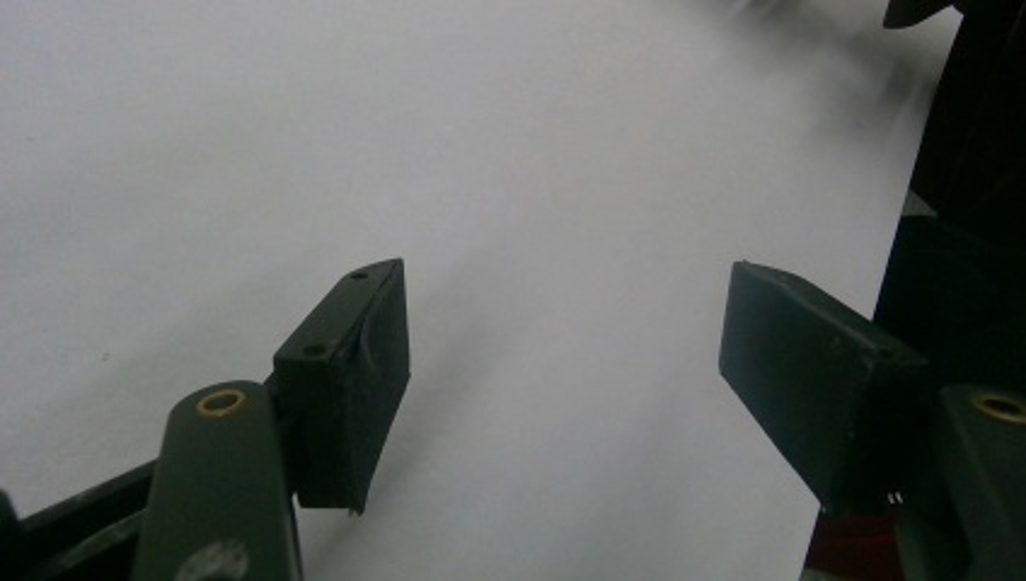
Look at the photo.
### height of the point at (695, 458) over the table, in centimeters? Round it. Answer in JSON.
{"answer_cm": 0}

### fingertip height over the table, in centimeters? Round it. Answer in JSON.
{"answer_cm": 5}

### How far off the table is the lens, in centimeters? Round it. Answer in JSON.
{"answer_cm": 14}

